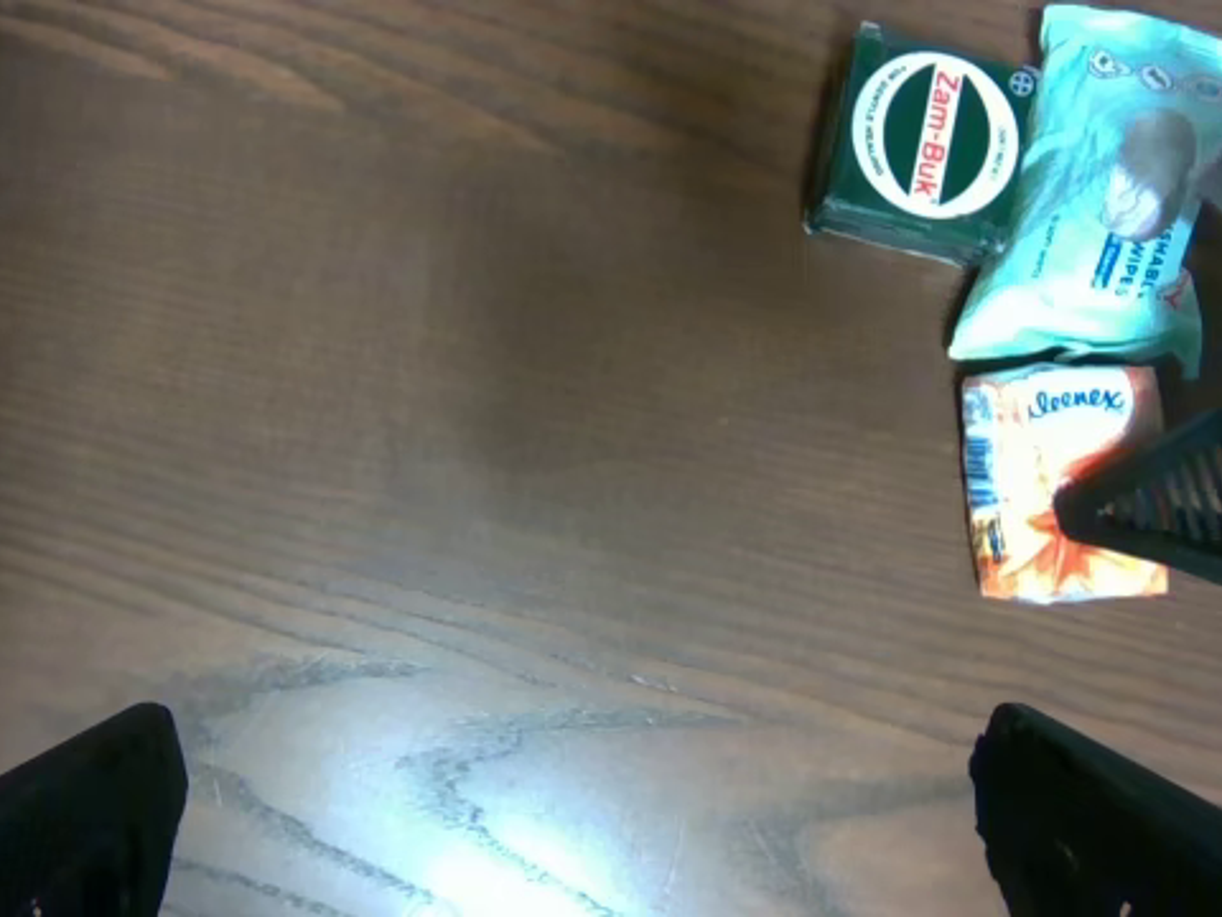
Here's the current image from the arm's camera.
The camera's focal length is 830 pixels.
how wide would u say the dark green box is
I need it in meters. Roughly is fine. Tell me briefly. It's about 0.06 metres across.
The black barcode seen at 981,449 — depth? I need it in meters. Roughly is fine. Tell me briefly. I'd say 0.27 metres.
Can you tell how far the dark green box is from the camera? I need it in meters. Roughly is fine. Tell me briefly. Its depth is about 0.27 metres.
